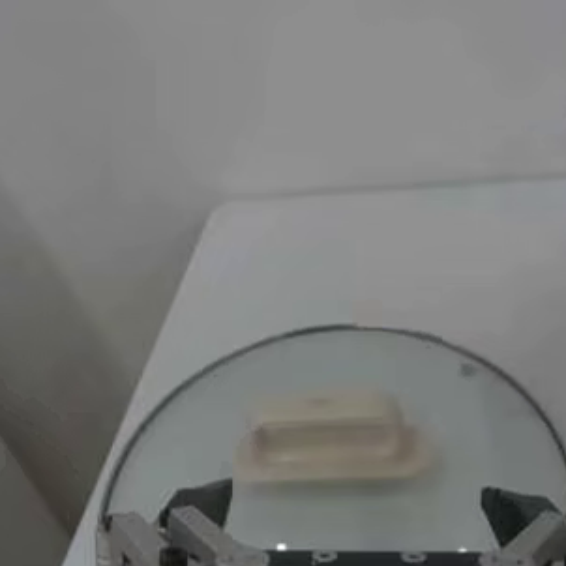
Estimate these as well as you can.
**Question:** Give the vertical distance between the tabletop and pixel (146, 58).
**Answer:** roughly 15 cm

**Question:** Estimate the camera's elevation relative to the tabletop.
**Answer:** roughly 30 cm

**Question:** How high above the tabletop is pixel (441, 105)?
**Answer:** roughly 8 cm

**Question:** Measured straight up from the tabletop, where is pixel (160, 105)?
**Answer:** roughly 10 cm

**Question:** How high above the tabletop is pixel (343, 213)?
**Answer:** roughly 0 cm

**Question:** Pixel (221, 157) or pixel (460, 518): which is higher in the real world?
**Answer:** pixel (221, 157)

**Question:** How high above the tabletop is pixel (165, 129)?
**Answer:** roughly 8 cm

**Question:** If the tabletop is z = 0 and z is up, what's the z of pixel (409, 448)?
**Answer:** roughly 3 cm

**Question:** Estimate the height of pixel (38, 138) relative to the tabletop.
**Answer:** roughly 9 cm

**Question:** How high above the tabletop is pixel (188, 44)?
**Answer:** roughly 15 cm

